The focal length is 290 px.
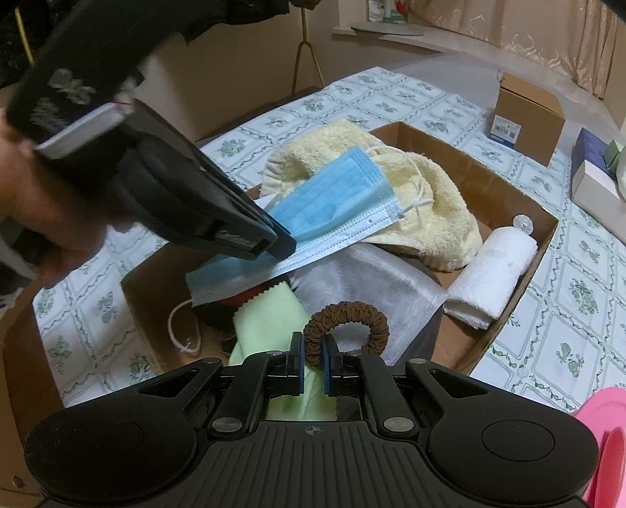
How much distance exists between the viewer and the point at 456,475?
3.8 centimetres

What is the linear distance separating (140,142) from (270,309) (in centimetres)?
13.0

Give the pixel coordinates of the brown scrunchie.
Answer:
[348,324]

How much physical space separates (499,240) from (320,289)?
18.0 cm

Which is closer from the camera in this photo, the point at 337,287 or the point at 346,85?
the point at 337,287

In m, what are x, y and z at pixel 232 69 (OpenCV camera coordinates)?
(-0.373, -0.951, 1.116)

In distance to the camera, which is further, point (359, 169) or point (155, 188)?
point (359, 169)

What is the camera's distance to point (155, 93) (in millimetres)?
963

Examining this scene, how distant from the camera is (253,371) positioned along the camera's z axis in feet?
0.268

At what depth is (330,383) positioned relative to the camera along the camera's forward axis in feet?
0.308

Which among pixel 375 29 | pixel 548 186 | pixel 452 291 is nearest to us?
pixel 452 291

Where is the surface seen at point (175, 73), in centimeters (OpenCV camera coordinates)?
(-58.9, -85.6, 96.3)

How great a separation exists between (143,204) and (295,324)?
122 mm

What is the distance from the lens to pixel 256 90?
129.5 centimetres

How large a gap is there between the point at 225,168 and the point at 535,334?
0.414 m

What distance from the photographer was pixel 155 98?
0.980 metres

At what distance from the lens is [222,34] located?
94.5 centimetres

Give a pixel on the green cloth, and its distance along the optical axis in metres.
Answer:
(270, 317), 0.180 metres

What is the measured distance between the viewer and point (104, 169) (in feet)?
0.256
